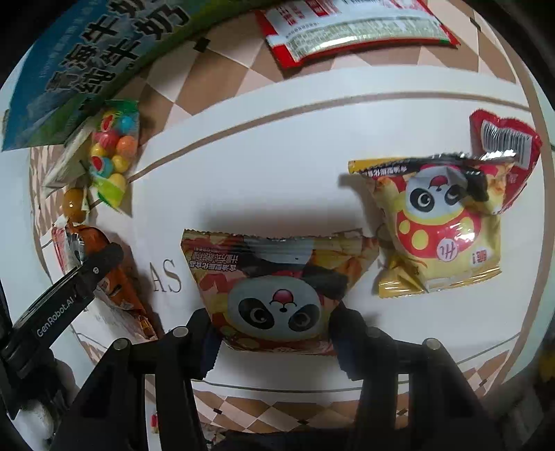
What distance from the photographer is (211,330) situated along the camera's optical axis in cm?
8.2

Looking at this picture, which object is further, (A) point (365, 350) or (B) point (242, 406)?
(B) point (242, 406)

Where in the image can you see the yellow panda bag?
[440,235]

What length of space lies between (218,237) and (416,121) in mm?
106

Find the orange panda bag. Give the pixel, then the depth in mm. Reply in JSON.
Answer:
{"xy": [277, 294], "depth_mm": 76}

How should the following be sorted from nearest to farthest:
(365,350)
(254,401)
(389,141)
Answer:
(365,350), (389,141), (254,401)

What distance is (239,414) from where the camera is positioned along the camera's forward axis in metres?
0.21

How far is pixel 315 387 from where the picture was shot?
0.519 ft

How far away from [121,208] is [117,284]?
0.06 metres

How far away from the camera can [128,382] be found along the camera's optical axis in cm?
4.4

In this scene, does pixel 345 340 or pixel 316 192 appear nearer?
pixel 345 340

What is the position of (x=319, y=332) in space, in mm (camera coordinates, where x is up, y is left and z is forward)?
(-42, -19, 84)

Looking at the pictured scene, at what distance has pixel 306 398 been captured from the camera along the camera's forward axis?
0.550 ft

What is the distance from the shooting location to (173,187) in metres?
0.11

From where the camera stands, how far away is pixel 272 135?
9.3cm

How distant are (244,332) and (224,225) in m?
0.06

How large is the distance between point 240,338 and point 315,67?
13.5 centimetres

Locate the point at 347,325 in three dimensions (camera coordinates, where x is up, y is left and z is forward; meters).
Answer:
(-0.037, -0.029, 0.078)

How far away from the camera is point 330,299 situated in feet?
0.25
